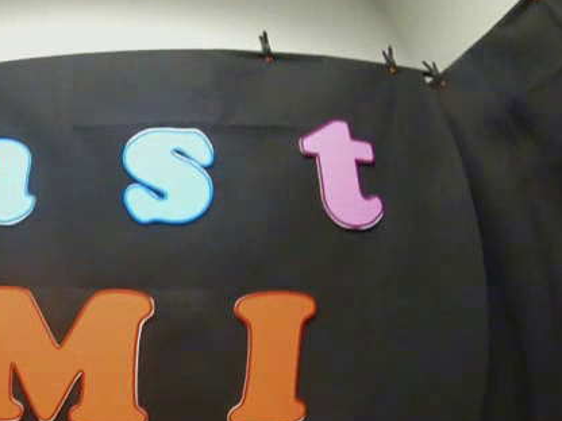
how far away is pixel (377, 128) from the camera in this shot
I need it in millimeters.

1082 millimeters

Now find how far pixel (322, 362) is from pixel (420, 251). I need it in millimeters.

358 millimeters

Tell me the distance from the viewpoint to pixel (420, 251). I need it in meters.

0.978 meters

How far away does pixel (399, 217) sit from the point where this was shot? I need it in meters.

0.995 meters

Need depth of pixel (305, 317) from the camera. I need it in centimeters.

85.7 centimeters

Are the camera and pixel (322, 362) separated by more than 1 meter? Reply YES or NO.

NO

